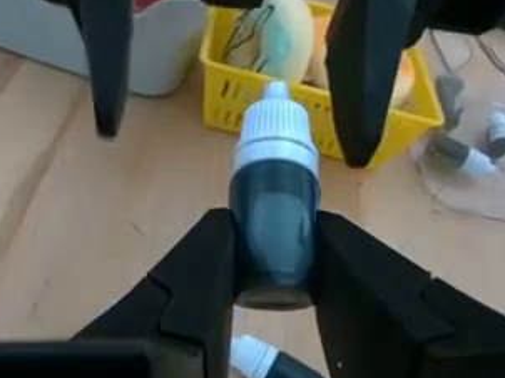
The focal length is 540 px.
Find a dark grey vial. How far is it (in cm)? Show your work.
Position in the image: (275, 206)
Edge pixels: (229, 191), (319, 199)
Size in the image = √((319 - 229)² + (199 - 191)²) = 90 px
Physical size ≈ 1.7 cm
Depth = focal length × physical size / size in the image = 540 × 1.7 / 90 = 10.2 cm
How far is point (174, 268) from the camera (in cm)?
7.7
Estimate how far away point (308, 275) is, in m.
0.094
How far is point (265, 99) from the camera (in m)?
0.119
